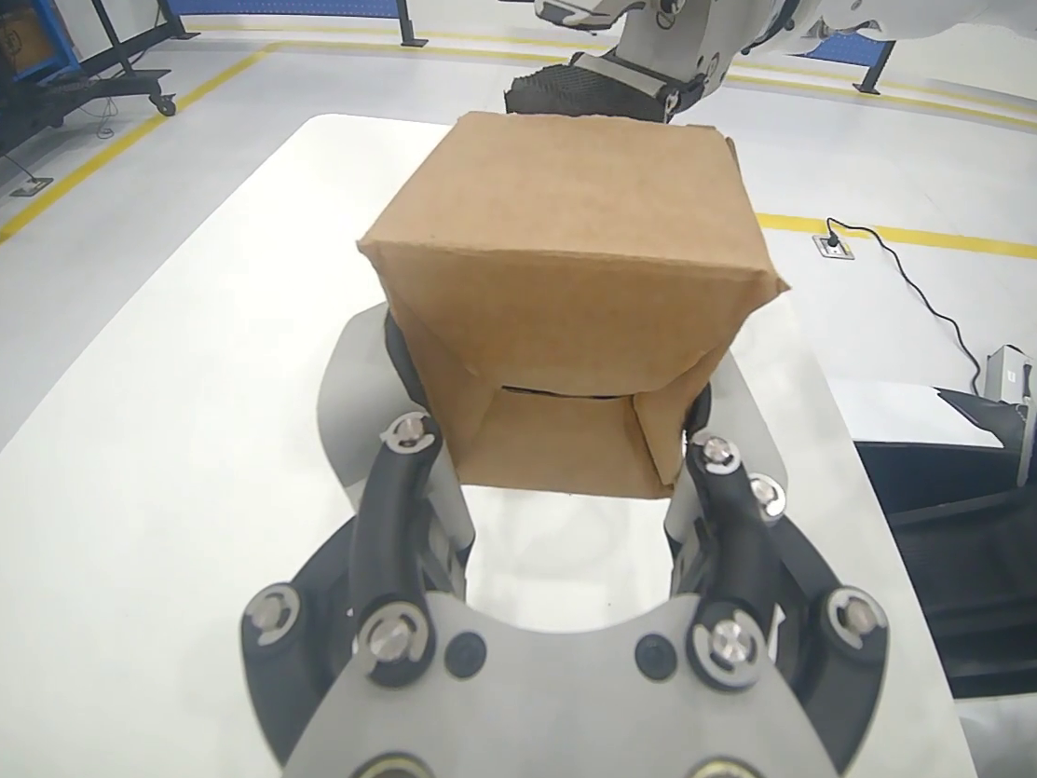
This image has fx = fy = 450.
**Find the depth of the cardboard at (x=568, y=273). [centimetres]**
8cm

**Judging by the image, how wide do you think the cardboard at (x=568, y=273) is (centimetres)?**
7cm

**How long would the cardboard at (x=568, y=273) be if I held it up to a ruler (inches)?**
4in

